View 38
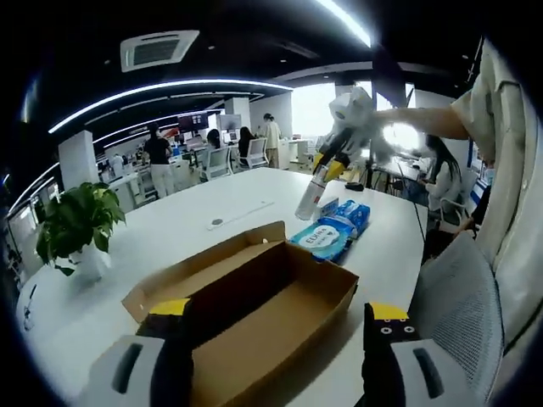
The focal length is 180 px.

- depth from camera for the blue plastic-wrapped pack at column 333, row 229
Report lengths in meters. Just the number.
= 0.44
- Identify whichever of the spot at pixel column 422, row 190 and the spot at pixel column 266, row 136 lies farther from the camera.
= spot at pixel column 266, row 136
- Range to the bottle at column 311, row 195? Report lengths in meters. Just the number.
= 0.36
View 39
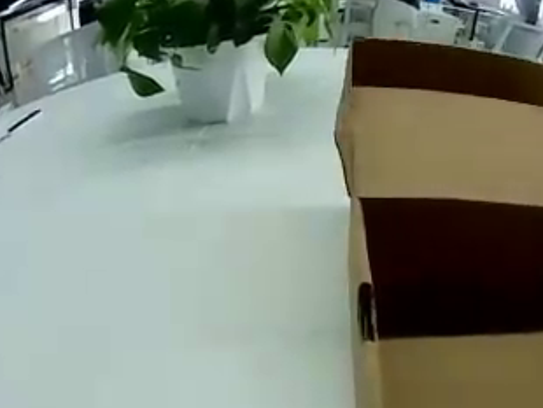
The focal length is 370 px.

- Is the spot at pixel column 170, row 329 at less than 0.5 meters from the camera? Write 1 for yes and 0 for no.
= 1
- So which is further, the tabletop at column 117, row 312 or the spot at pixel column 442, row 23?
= spot at pixel column 442, row 23
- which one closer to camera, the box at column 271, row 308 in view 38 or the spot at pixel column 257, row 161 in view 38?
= box at column 271, row 308 in view 38
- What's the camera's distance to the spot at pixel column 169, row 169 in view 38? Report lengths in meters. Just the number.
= 2.27
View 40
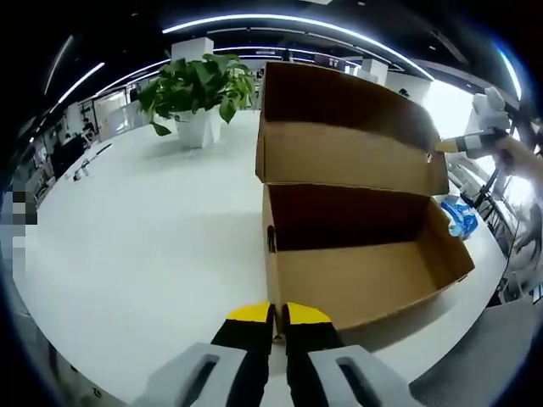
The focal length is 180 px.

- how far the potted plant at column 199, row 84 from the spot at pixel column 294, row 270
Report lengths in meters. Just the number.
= 0.44
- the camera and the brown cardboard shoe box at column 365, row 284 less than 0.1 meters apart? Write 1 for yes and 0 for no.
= 0
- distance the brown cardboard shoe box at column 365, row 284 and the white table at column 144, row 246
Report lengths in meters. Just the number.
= 0.33
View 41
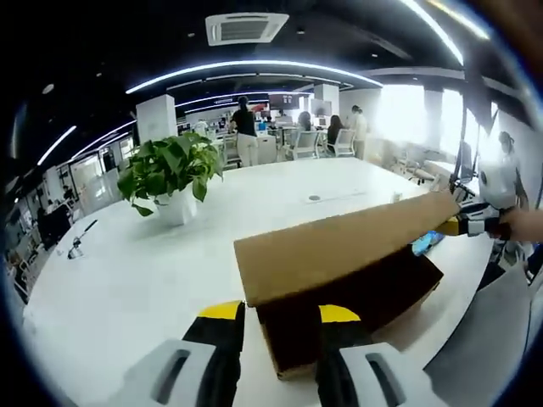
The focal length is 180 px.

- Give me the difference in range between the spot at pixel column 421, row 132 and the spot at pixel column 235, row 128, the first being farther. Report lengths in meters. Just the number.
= 0.52
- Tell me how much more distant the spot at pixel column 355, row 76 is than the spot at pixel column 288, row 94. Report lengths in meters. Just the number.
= 0.64
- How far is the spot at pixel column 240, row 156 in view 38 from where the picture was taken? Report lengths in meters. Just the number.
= 3.05
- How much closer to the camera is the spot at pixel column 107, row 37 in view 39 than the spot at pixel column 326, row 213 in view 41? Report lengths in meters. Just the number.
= 0.15
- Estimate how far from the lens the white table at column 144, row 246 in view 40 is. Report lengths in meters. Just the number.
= 0.23
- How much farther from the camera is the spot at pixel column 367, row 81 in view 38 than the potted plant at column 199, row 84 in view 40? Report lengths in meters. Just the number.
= 2.59
